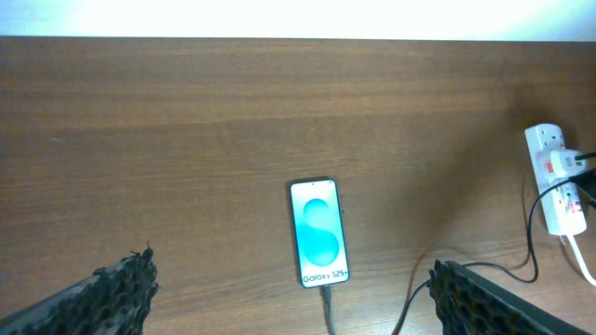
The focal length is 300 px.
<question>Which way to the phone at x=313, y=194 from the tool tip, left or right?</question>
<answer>right</answer>
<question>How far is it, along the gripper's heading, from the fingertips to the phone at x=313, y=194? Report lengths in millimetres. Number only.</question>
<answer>341</answer>
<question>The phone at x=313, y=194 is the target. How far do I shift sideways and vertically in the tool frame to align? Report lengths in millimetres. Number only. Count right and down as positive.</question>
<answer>[23, 175]</answer>
